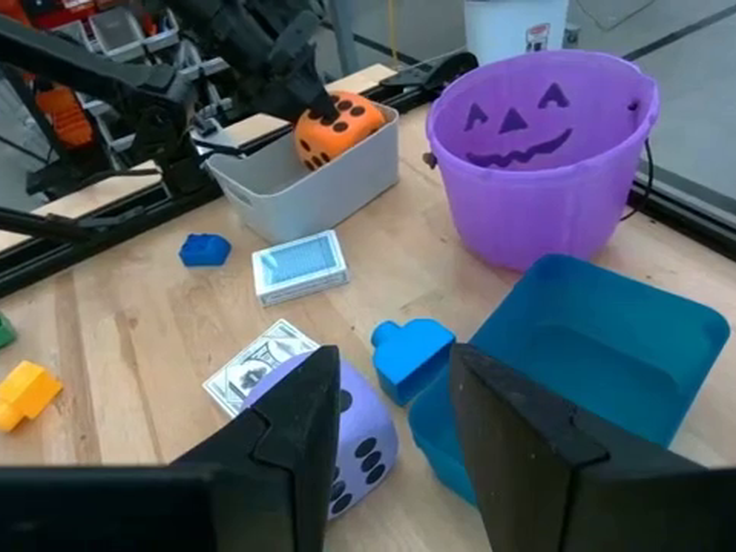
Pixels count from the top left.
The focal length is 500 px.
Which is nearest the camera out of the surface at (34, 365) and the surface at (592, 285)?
the surface at (592, 285)

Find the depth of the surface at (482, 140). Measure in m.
0.507 meters

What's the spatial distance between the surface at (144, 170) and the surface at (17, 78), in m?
2.052 meters

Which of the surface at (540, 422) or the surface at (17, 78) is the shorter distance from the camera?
the surface at (540, 422)

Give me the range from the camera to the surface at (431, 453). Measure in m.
0.304 meters

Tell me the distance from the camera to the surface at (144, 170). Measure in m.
0.693 meters

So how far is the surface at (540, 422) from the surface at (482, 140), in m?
0.474 meters

